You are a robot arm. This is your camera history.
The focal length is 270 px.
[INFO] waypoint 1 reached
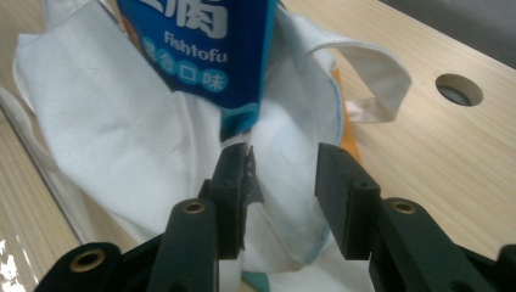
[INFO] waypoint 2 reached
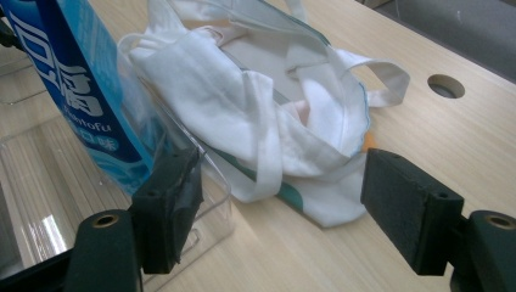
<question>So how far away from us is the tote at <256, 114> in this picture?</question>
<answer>About 23.4 centimeters</answer>
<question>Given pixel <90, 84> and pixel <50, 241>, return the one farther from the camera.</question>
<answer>Pixel <50, 241></answer>
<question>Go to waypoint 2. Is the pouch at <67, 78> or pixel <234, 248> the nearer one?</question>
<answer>The pouch at <67, 78></answer>
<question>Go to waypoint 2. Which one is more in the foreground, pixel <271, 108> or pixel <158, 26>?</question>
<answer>Pixel <271, 108></answer>
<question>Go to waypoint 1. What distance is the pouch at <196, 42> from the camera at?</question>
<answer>About 13.2 centimeters</answer>
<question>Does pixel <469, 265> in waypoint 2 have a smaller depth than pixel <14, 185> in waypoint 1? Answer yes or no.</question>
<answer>Yes</answer>
